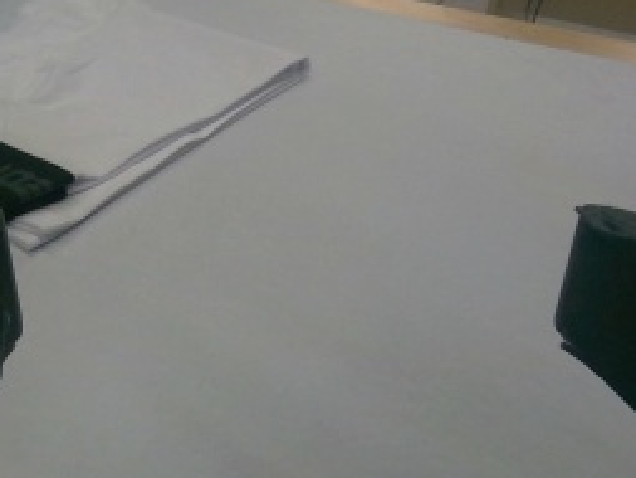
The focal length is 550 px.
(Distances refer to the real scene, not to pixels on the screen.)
Query: Pixel 179,368 and pixel 144,182: distance? A rough figure will do. Say it as you would aloud.
Result: Eleven centimetres.
Query: What is the depth value of pixel 152,413? A rough figure will do. Say it as you would aloud.
Result: Seventeen centimetres.
Query: Which is the far one, pixel 280,260 or pixel 66,366?
Result: Pixel 280,260.
Query: Measure how much further back pixel 504,41 is relative to pixel 571,86. A rough figure will do. Say it as you would aloud.
Result: Five centimetres.
Query: Distance of pixel 144,182 from the lens? A rough figure will do. Say it as you would aloud.
Result: Twenty-six centimetres.
